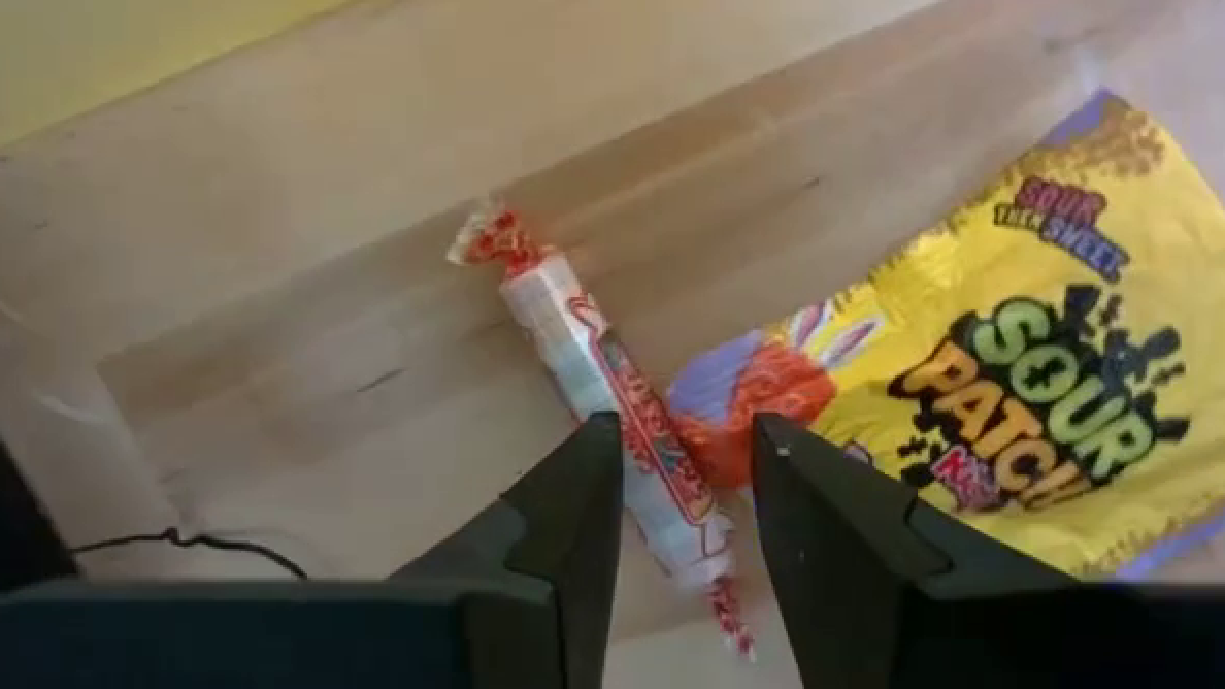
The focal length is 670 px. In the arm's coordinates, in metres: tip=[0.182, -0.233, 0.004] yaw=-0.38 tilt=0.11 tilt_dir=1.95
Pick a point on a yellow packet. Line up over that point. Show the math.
Yellow packet: pixel (1003, 395)
Where the gripper would land: (688, 440)
Gap right in the picture ≈ 0.051 m
Gap up in the picture ≈ 0.008 m
Picture right, in the arm's axes = (cos(yaw), sin(yaw)) = (cos(-0.38), sin(-0.38)) = (0.929, -0.371)
Picture up, in the arm's axes = (-sin(yaw), cos(yaw)) = (0.371, 0.929)
Move = gap right · picture right + gap up · picture up = 0.051 · (0.929, -0.371) + 0.008 · (0.371, 0.929) = (0.050, -0.011) m
Goal = tip + move = (0.182, -0.233) + (0.050, -0.011) = (0.232, -0.244) m
Distance to move = √(0.050² + (-0.011)²) = 0.051 m
Lined up to begin with (within 0.02 m)? 0.051 ≥ 0.02, so no
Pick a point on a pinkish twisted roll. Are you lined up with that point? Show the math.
Pinkish twisted roll: pixel (617, 405)
Where the gripper would land: (688, 440)
Gap right in the picture ≈ -0.011 m
Gap up in the picture ≈ 0.005 m
Picture right, in the arm's axes = (cos(yaw), sin(yaw)) = (cos(-0.38), sin(-0.38)) = (0.929, -0.371)
Picture up, in the arm's axes = (-sin(yaw), cos(yaw)) = (0.371, 0.929)
Move = gap right · picture right + gap up · picture up = -0.011 · (0.929, -0.371) + 0.005 · (0.371, 0.929) = (-0.008, 0.009) m
Goal = tip + move = (0.182, -0.233) + (-0.008, 0.009) = (0.174, -0.224) m
Distance to move = √((-0.008)² + 0.009²) = 0.012 m
Lined up (within 0.02 m)? 0.012 < 0.02, so yes
